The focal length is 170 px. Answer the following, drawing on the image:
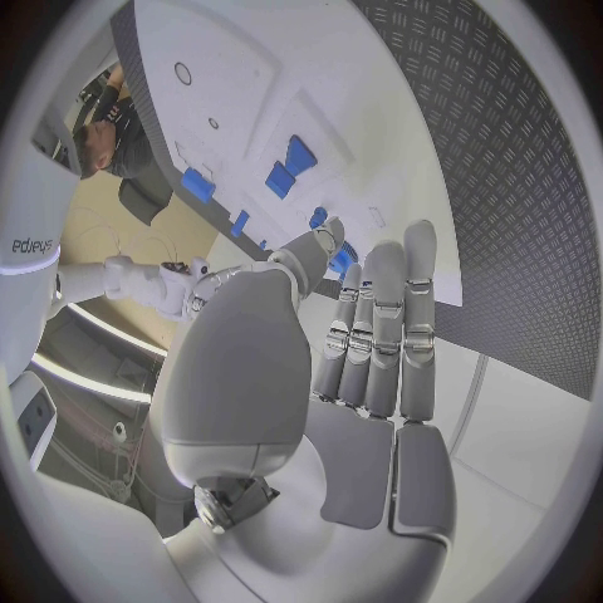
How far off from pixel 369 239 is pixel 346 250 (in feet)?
0.107

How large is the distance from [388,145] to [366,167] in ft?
0.078

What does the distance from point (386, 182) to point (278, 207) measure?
0.148 m

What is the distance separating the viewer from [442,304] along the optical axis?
0.181 metres

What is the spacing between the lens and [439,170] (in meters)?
0.070

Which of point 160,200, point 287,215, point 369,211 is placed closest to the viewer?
point 369,211

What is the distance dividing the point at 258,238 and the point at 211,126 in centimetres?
23.1

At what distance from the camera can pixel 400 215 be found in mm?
117

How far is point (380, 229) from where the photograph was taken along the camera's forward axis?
5.63 inches

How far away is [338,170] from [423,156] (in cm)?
5.9

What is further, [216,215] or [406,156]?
[216,215]

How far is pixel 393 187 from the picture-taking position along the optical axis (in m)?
0.101

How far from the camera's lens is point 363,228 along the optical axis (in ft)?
0.508

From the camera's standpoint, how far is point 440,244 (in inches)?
4.38

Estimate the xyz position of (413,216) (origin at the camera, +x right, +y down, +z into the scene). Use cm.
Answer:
(8.4, -5.3, 10.9)

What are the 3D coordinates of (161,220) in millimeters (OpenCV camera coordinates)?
(-1951, -912, 1753)

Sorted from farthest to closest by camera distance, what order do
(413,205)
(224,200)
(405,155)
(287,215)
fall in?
(224,200) > (287,215) > (413,205) > (405,155)

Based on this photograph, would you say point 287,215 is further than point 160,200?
No

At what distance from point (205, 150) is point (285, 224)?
141mm

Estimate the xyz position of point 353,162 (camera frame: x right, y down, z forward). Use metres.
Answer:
(0.035, -0.080, 0.103)

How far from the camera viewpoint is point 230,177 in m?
0.208

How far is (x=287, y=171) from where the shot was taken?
0.135 m

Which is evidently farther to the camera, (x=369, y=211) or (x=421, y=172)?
(x=369, y=211)
